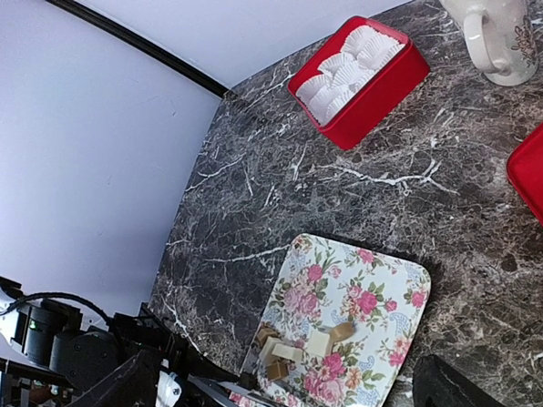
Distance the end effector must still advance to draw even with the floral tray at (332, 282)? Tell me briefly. Roughly 24.0 cm ahead of the tips.
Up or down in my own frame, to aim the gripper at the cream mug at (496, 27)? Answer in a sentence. You'd move up.
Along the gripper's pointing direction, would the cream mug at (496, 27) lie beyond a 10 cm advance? yes
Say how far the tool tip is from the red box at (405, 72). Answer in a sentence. I'd put it at 39.6 cm.
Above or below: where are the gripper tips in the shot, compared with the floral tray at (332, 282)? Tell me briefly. The gripper tips appear below the floral tray at (332, 282) in the shot.
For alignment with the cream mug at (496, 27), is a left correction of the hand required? no
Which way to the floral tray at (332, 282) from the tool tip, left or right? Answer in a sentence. For the floral tray at (332, 282), it's right.
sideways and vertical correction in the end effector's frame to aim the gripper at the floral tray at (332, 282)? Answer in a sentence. Go 5.9 cm right and 14.2 cm down.
